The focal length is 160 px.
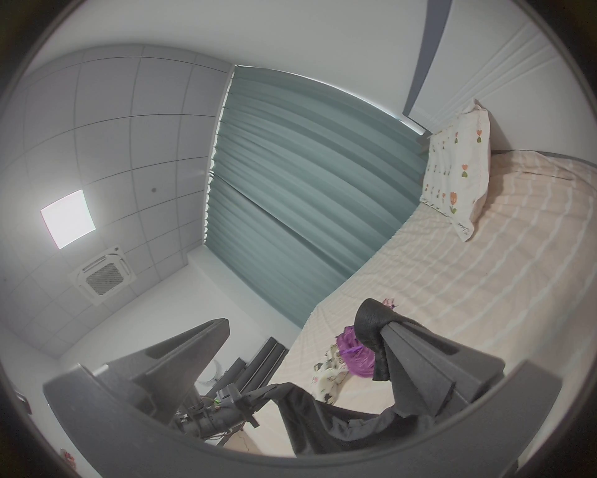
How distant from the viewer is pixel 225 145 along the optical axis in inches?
76.43

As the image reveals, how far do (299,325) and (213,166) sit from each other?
10.401 ft

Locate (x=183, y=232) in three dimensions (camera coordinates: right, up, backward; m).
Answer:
(-2.109, 0.115, -2.590)

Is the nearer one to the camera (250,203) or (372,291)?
(372,291)

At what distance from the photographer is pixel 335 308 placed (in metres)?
1.198

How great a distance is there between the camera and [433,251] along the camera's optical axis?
0.533m

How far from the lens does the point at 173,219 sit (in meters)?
2.222

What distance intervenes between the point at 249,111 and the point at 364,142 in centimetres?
138.4

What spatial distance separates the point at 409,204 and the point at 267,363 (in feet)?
9.806

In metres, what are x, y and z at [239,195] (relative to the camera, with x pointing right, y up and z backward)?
(-0.831, 0.623, -2.188)

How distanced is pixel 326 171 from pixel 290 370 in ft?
5.700

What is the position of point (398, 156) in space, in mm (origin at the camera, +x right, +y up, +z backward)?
(872, 713, -1162)

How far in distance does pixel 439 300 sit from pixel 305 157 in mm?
1596

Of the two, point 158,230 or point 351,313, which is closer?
point 351,313

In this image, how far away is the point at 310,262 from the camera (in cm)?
207.7

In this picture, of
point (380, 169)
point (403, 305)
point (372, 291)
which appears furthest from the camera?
point (380, 169)

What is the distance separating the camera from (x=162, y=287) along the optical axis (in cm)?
258.0

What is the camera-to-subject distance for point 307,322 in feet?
5.441

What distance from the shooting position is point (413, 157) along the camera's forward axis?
3.623 feet

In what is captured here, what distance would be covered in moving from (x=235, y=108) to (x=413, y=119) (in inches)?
78.19

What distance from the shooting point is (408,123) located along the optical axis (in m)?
0.935

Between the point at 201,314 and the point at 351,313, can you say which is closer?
the point at 351,313

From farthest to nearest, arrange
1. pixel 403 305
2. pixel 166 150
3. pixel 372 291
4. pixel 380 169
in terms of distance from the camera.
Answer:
pixel 166 150 → pixel 380 169 → pixel 372 291 → pixel 403 305
